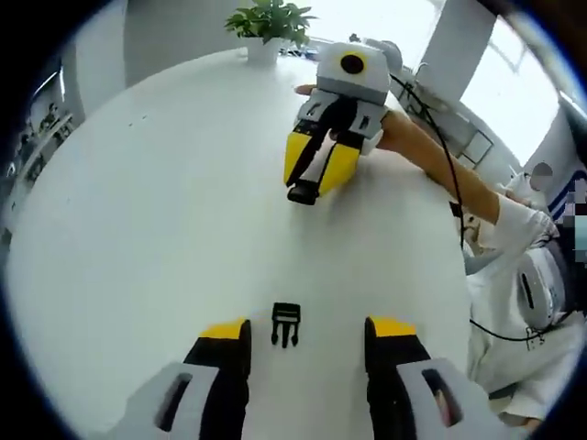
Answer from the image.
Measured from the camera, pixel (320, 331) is 12.9 cm away.
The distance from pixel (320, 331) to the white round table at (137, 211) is 21.0 cm.
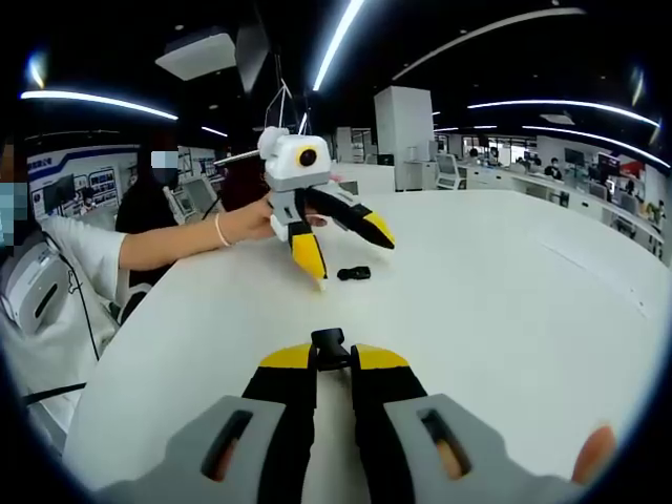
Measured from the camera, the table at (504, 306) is 14.0 cm away.
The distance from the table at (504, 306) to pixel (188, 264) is 38.1 cm.
